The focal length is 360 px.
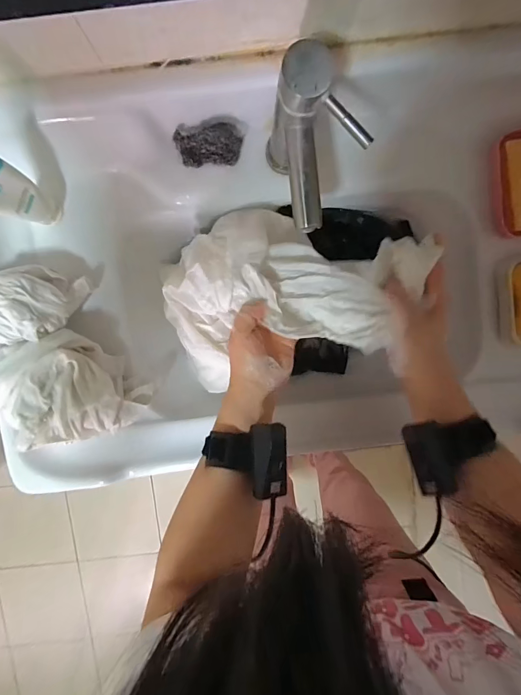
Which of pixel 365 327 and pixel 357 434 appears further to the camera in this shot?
pixel 357 434

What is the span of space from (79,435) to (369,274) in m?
0.390

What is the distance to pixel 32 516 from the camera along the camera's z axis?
1245mm

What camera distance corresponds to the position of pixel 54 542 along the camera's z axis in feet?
4.183

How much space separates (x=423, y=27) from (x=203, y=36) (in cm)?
23.0

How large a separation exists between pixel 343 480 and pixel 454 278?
520 mm

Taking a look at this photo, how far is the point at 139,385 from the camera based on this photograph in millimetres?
503

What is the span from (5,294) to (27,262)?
79 millimetres

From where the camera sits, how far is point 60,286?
44.7 centimetres

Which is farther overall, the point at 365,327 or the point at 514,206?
the point at 514,206

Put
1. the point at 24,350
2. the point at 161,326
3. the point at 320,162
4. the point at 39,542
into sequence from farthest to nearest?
the point at 39,542 > the point at 161,326 > the point at 320,162 > the point at 24,350

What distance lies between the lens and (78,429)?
0.436m

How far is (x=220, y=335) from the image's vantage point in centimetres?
46.3

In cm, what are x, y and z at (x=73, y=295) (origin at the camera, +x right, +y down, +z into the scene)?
(-23.2, -6.5, 45.1)

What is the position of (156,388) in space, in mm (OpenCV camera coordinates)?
(-147, 58, 515)

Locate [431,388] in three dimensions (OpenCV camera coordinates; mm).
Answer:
(183, 44, 389)

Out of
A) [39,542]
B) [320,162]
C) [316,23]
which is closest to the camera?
[316,23]

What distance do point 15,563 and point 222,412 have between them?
1330 mm

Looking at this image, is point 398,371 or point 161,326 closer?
point 398,371

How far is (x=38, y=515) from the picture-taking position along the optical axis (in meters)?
1.251

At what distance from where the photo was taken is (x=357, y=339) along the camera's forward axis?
16.45 inches

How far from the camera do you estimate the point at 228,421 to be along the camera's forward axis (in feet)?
1.288

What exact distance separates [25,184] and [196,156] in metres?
0.200
